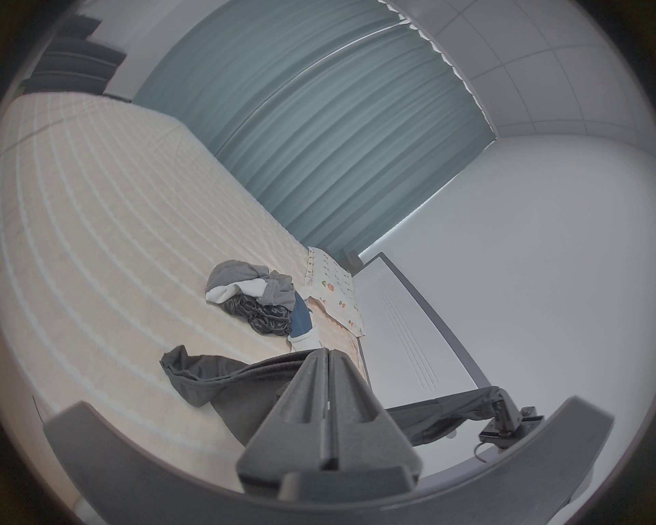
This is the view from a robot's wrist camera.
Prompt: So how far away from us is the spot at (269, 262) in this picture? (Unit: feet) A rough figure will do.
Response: 3

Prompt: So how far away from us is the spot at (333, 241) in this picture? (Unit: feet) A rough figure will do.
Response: 6

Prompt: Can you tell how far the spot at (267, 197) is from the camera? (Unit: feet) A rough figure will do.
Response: 5

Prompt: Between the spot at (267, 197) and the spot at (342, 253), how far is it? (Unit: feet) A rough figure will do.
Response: 3

